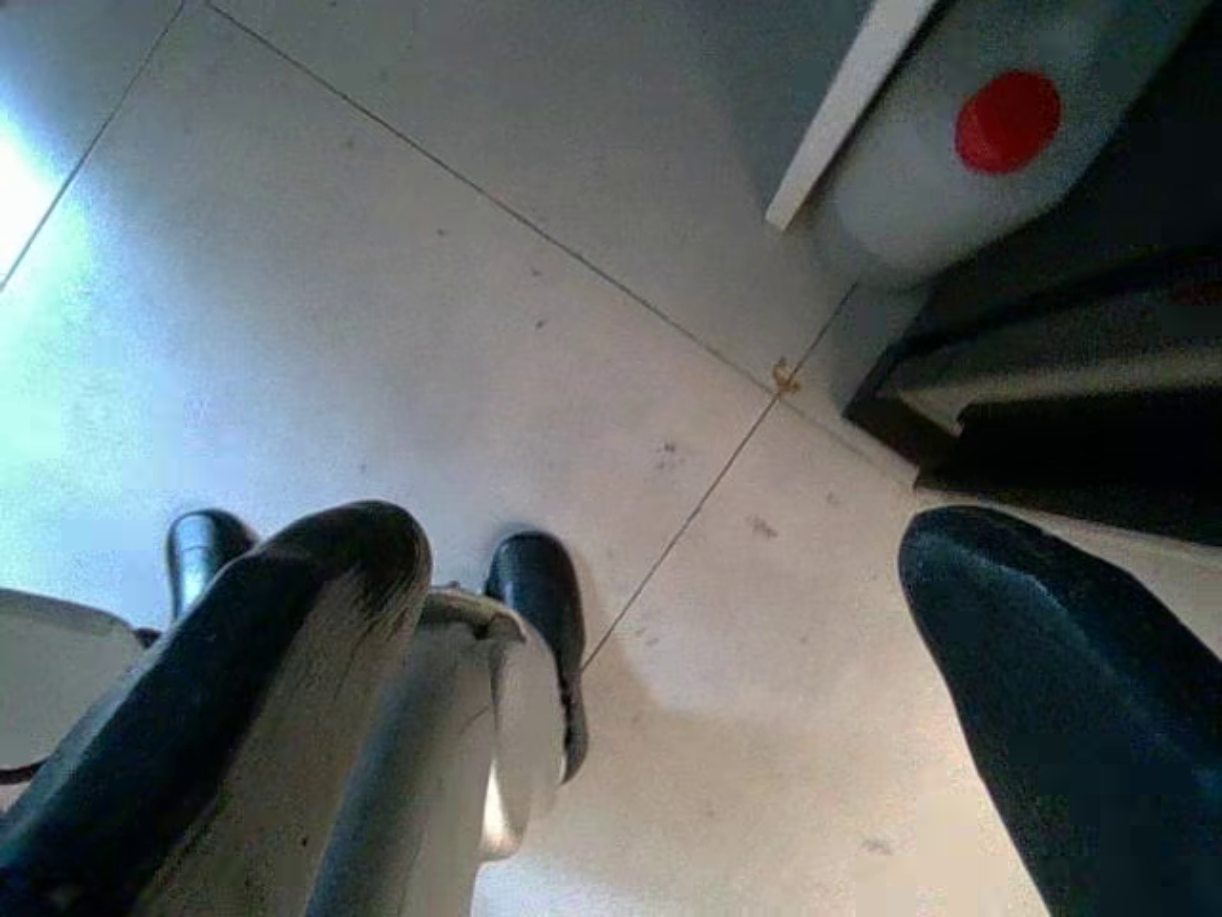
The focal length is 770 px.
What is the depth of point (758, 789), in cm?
64.0
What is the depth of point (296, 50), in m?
0.62
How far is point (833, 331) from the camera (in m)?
0.61
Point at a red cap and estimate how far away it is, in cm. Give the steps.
Location: (1005, 117)
Endpoints: (977, 92), (1040, 154)
Apparent size = sqrt((1040 - 977)^2 + (154 - 92)^2) = 88 px
Real size ≈ 4.6 cm
Distance = focal length * real size / apparent size = 770 * 4.6 / 88 = 40.2 cm
